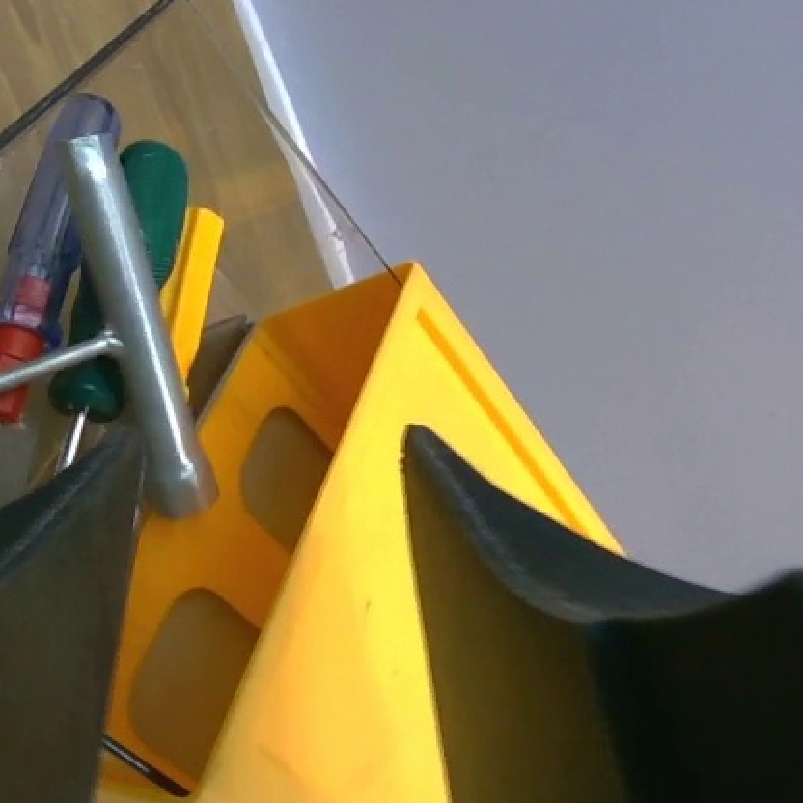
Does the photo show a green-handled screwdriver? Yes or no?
Yes

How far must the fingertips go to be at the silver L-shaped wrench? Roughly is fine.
Roughly 65 mm

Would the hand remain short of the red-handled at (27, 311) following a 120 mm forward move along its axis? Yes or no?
No

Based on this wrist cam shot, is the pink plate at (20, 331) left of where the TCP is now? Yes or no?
No pink plate visible

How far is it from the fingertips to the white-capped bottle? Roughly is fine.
No white-capped bottle in view

